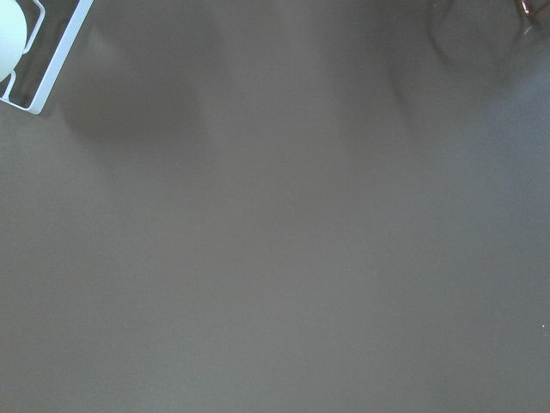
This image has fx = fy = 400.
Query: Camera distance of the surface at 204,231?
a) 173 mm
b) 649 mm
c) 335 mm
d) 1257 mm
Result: c
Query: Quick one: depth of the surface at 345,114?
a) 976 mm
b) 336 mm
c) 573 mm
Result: b
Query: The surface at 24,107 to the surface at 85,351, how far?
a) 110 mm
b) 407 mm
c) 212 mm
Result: c
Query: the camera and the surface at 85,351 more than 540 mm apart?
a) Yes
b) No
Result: b
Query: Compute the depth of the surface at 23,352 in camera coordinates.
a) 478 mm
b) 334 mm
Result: b
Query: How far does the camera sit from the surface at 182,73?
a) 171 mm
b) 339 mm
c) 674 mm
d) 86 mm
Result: b
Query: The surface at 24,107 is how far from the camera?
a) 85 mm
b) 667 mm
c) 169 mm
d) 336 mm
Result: d
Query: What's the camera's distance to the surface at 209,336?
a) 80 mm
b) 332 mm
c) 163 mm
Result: b
